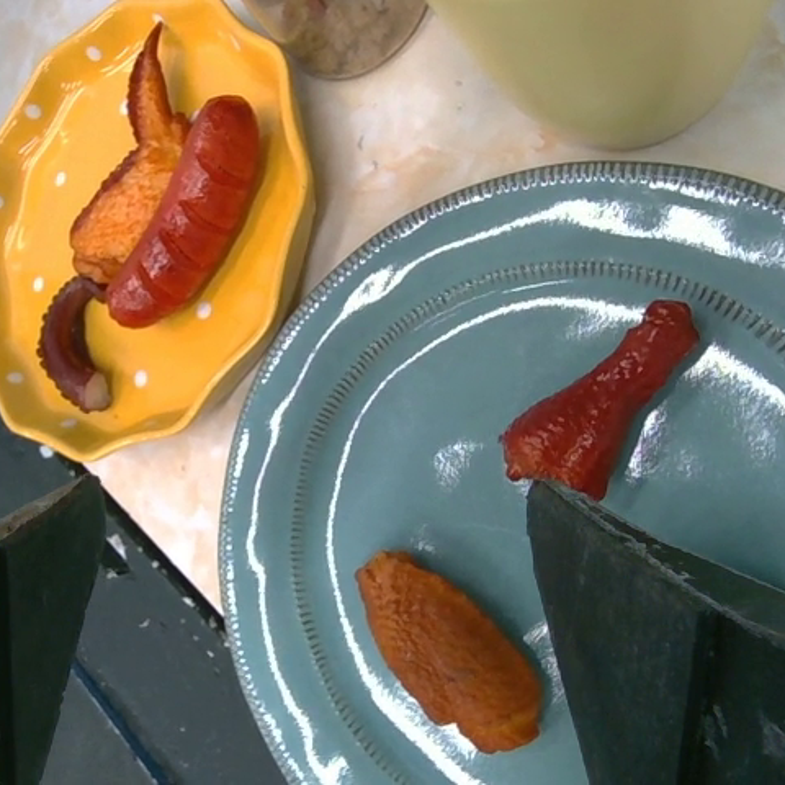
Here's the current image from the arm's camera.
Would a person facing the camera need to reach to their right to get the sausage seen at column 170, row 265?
yes

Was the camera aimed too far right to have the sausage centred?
yes

